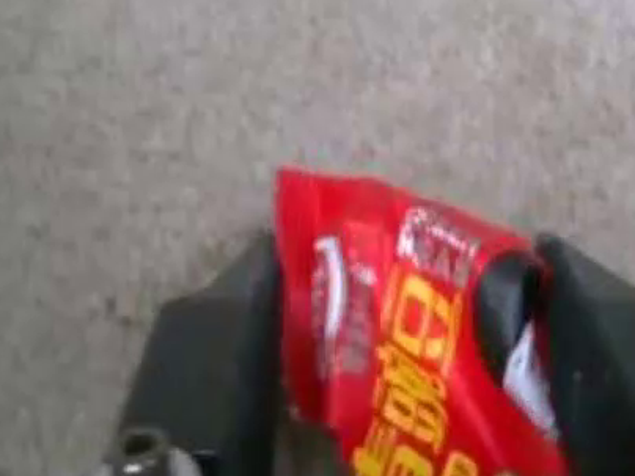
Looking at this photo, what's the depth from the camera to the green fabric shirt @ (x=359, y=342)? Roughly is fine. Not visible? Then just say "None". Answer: None
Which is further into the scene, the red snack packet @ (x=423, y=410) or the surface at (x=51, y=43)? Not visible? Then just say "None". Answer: The surface at (x=51, y=43).
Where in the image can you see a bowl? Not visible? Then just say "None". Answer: None
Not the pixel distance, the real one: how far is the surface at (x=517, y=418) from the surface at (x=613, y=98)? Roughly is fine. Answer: 48 millimetres.
